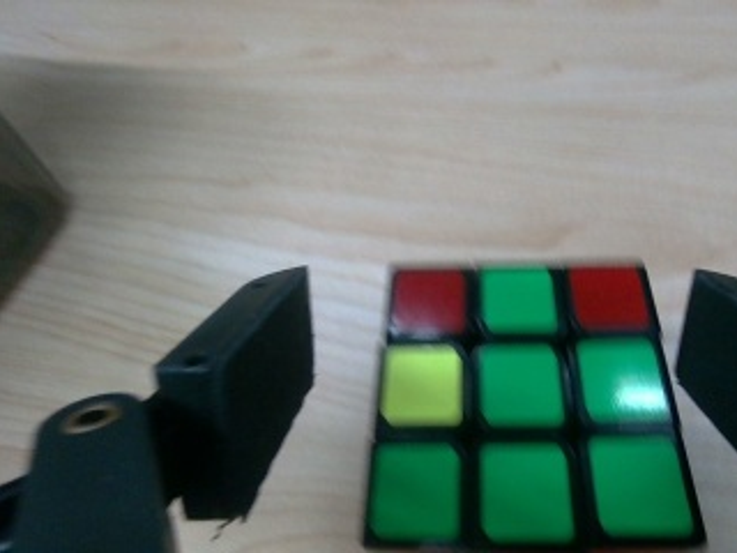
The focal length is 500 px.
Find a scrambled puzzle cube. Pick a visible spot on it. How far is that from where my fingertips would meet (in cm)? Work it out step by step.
Where the fingertips would meet: pixel (485, 305), depth ≈ 11.2 cm
Scrambled puzzle cube: pixel (528, 408), depth ≈ 9.1 cm
Forward = object depth − fingertip depth = 9.1 − 11.2 = -2.1 cm
Right of the fingertips ≈ 0.6 cm
Down from the fingertips ≈ 1.8 cm
Distance = √(forward² + right² + down²) = √((-2.1)² + 0.6² + 1.8²) = 2.8 cm
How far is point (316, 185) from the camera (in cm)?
20.7
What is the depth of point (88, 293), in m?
0.186
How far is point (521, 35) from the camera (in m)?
0.253
